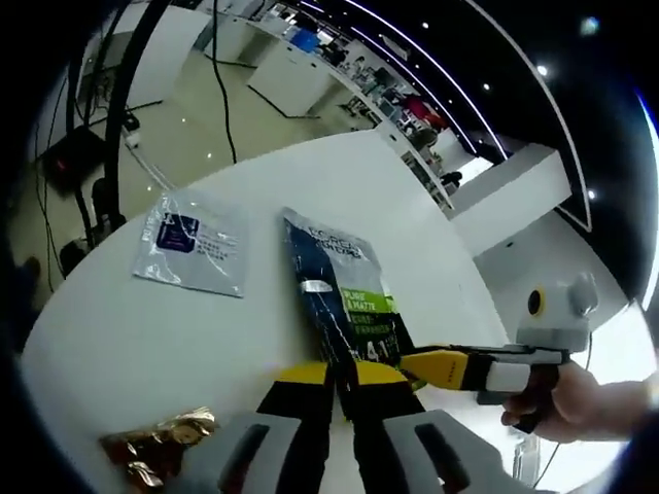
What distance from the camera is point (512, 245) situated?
108.21 inches

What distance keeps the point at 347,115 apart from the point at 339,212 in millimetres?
5294

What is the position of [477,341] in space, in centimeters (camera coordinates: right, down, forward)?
(32.4, 18.7, 41.2)

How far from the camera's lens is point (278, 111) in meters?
1.972

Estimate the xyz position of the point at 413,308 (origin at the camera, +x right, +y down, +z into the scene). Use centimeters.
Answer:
(8.8, 5.6, 24.5)

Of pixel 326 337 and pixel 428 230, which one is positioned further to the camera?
pixel 428 230

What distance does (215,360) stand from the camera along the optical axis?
8.3 cm

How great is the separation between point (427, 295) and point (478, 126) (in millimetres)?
6137

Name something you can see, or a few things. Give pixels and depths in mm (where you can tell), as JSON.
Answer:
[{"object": "dark sachet", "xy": [343, 298], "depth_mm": 148}, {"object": "counter", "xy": [123, 341]}]

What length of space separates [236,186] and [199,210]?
1.60 inches

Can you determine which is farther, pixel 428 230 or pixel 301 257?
pixel 428 230

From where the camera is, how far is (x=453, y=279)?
0.464m

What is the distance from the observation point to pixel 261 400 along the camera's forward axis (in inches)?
3.42

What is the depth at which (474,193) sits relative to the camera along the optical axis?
236.7 cm

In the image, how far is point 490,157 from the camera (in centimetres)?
419.0

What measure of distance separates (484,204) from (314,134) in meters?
2.243

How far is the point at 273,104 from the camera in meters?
1.908

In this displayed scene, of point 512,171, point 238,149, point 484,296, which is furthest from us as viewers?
point 512,171
